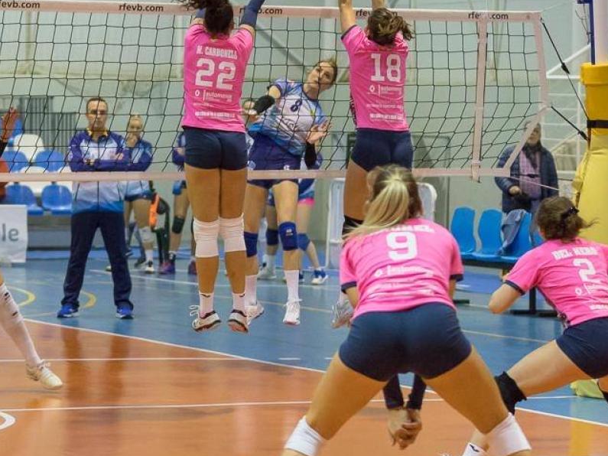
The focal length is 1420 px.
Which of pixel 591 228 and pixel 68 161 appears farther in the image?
pixel 68 161

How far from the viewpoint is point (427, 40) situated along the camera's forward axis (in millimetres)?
23132

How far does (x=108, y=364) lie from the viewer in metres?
11.3

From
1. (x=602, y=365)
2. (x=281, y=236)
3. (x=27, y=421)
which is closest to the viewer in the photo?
(x=602, y=365)

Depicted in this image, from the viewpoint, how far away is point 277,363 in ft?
37.6

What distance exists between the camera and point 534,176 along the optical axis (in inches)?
655

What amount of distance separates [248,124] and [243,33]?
2.64 meters

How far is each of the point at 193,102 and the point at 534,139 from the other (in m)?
8.41

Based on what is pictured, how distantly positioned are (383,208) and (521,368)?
1.74 m

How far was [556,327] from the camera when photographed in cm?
1411

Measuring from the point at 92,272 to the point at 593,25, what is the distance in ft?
34.8

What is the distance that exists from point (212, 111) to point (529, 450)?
384 centimetres

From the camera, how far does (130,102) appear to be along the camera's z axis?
23433 mm

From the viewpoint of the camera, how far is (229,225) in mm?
9436

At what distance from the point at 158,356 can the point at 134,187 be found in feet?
20.5

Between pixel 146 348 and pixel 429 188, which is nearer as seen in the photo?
pixel 146 348

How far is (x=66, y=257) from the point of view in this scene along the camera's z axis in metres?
21.5

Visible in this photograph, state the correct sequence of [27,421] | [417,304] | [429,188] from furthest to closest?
[429,188], [27,421], [417,304]

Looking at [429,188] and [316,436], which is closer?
[316,436]

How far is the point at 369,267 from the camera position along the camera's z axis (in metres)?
5.95

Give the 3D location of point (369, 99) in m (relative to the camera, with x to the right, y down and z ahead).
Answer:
(0.41, -0.80, 8.85)

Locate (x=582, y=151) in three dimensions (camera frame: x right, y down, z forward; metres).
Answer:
(3.85, -1.05, 19.63)

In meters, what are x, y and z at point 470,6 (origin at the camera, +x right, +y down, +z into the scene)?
(2.64, -3.51, 22.45)
